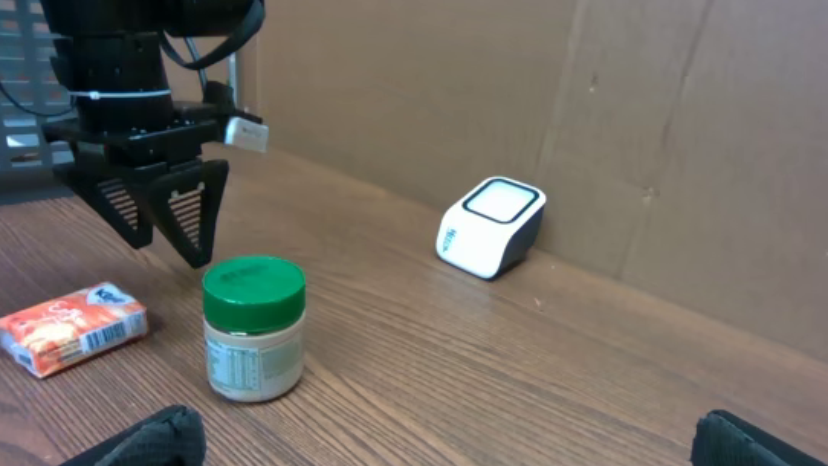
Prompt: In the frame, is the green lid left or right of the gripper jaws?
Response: left

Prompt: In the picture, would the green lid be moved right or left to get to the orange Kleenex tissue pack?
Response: left

